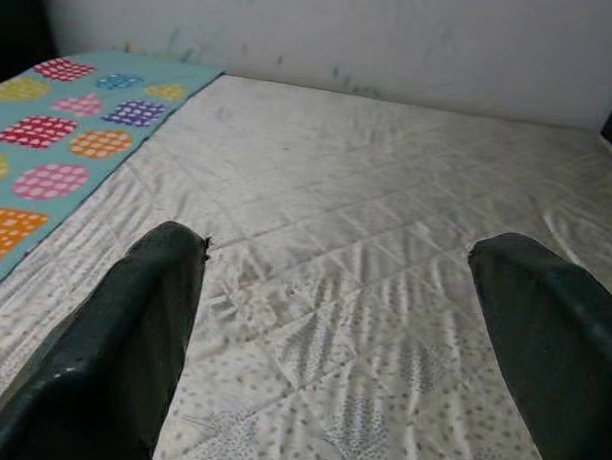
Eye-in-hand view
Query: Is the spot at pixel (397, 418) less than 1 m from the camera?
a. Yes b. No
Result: a
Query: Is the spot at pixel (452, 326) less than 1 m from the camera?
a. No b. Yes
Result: b
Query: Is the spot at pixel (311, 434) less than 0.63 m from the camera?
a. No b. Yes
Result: b
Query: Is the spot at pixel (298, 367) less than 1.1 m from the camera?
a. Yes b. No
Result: a
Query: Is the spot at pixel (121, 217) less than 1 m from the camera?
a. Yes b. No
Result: a
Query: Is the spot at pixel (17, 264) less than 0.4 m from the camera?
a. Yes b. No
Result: b
